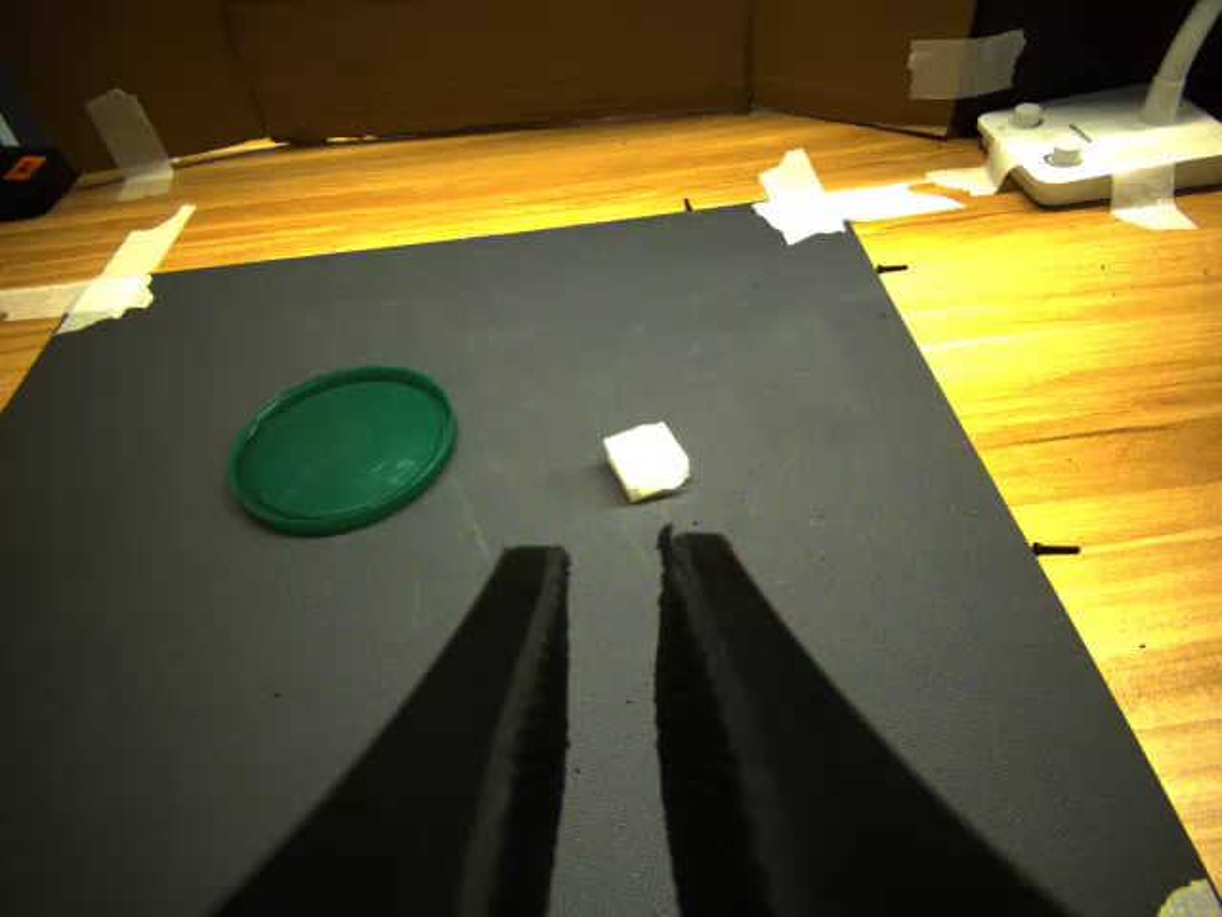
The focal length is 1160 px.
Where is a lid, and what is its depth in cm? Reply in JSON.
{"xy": [346, 449], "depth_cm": 38.4}
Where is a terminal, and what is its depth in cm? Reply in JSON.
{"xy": [644, 461], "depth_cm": 35.4}
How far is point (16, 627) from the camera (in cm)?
34.4
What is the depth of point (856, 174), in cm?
49.9
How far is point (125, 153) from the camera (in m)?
0.590
